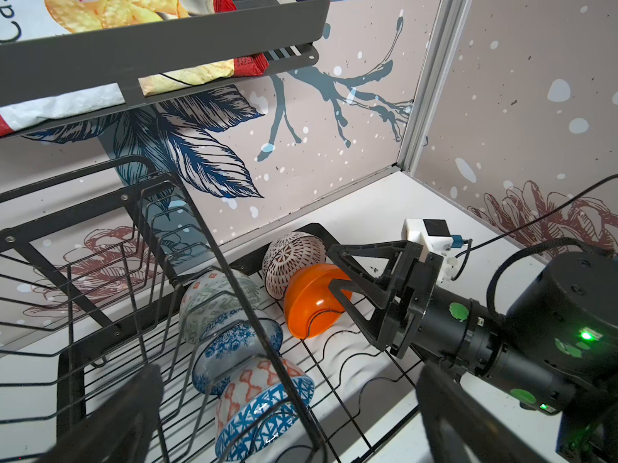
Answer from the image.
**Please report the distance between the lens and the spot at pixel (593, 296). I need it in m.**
0.170m.

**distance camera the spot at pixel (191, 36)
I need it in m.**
0.192m.

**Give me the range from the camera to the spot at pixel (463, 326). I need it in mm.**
233mm.

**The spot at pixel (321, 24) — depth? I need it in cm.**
25.4cm.

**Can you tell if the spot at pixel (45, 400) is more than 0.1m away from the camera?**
Yes.

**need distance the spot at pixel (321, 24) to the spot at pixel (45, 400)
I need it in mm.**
560mm.

